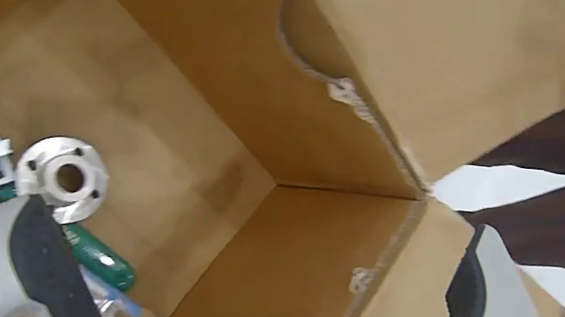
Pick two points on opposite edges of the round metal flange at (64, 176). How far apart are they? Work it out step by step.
True span ≈ 5.2 cm
Edges: (27, 149), (101, 203)
Apparent span = √((101 - 27)² + (203 - 149)²) = 92 px
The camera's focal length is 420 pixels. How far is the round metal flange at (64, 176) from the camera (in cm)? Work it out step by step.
Distance = focal length · true span / apparent span = 420 · 5.2 / 92 = 23.7 cm
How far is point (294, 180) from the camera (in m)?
0.321
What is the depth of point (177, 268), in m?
0.313
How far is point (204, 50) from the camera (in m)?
0.256
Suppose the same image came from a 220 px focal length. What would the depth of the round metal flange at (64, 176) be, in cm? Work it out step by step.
Distance = focal length · true span / apparent span = 220 · 5.2 / 92 = 12.4 cm
